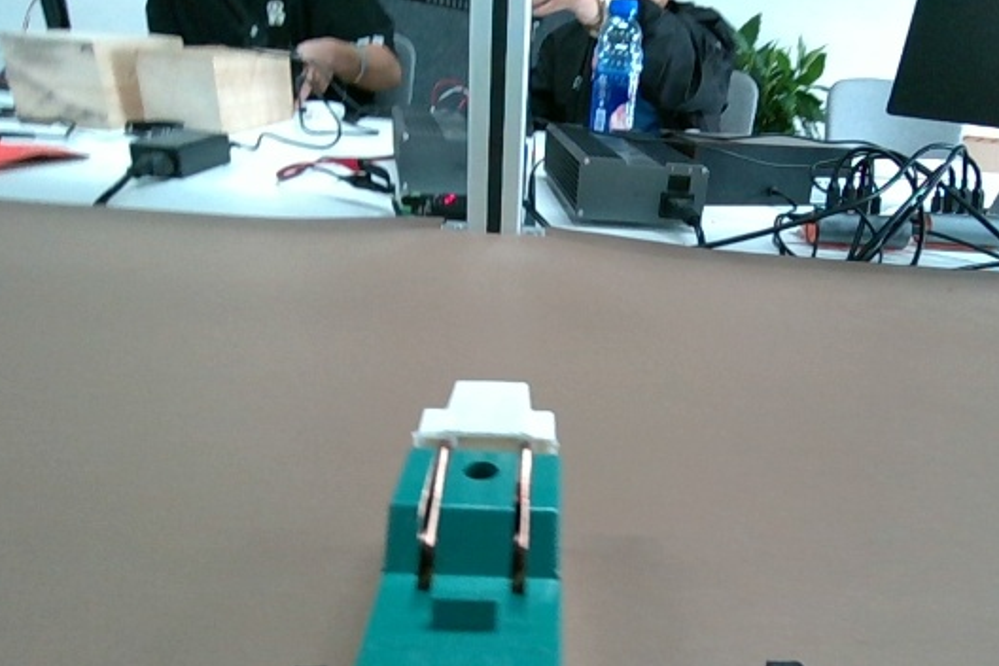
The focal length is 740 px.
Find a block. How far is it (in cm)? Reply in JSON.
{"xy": [220, 89], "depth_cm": 89.2}
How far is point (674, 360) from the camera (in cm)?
38.0
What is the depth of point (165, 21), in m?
1.649
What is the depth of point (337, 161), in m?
0.754
